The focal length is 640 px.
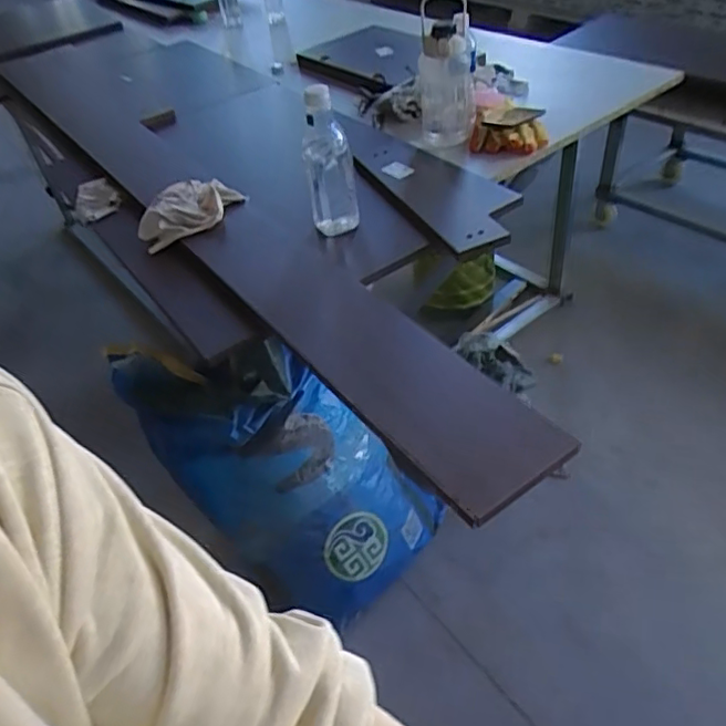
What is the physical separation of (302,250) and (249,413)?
0.328 meters

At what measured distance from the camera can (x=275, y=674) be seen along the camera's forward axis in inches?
11.79

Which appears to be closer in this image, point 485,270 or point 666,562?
point 666,562

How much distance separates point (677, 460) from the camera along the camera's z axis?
1688 mm

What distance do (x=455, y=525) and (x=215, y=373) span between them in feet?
2.433

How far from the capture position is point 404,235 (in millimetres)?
1179

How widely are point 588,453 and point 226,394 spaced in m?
0.997

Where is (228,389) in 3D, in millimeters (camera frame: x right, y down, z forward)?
(-263, 51, 1262)

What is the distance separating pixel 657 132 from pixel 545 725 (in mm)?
1838

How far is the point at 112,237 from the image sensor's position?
4.312ft

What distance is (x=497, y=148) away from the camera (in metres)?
1.375

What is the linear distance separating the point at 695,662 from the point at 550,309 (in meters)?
1.205

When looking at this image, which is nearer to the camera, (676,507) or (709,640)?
(709,640)

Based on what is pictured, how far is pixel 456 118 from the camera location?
1445 mm

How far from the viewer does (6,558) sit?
213 millimetres

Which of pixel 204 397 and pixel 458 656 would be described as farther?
pixel 458 656

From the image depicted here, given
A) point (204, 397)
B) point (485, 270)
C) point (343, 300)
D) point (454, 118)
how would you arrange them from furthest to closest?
point (485, 270) → point (454, 118) → point (204, 397) → point (343, 300)

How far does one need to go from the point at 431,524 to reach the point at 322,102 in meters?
0.956

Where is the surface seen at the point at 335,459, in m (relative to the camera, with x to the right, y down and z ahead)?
(-0.057, 0.204, 1.357)

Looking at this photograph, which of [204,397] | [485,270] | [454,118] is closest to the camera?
[204,397]

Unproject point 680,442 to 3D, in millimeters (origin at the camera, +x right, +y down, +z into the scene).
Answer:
(851, 212, 1730)

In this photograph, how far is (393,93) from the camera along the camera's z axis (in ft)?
5.242

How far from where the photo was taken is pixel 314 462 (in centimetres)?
134.1
